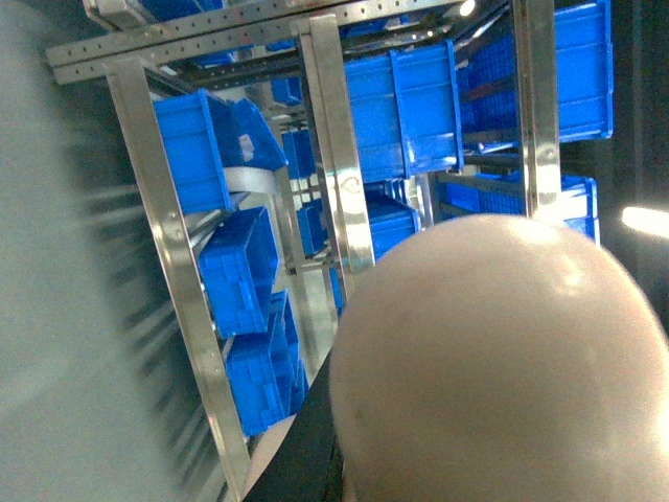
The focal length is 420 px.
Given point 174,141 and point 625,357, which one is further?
point 174,141

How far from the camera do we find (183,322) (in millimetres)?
1310

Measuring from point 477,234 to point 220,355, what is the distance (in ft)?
4.553

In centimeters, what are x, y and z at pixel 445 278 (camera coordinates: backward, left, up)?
(-7.0, -1.7, -0.3)

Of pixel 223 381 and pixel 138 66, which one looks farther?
pixel 223 381

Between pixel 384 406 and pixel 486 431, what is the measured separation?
0.016m

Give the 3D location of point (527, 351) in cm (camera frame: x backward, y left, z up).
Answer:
(-6.1, -2.7, -1.4)

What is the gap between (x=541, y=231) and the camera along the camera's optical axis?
74mm

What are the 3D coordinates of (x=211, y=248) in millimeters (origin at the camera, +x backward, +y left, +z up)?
(-1430, 453, 39)

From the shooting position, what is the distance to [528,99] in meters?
1.140

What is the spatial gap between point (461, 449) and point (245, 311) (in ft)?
4.640

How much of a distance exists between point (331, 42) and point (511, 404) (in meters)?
1.188

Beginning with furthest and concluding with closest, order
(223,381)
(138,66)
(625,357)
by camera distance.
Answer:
(223,381)
(138,66)
(625,357)

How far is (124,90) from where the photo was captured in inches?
44.38

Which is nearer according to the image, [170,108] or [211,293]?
[170,108]

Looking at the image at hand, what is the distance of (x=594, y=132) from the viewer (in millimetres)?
1217

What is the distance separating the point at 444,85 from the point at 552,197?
0.444m

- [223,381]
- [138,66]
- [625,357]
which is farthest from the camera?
[223,381]

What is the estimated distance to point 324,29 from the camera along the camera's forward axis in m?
1.093

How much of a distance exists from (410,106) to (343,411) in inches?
47.66

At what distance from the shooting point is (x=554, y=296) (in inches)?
2.54

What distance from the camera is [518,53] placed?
1104 millimetres

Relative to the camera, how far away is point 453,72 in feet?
3.784
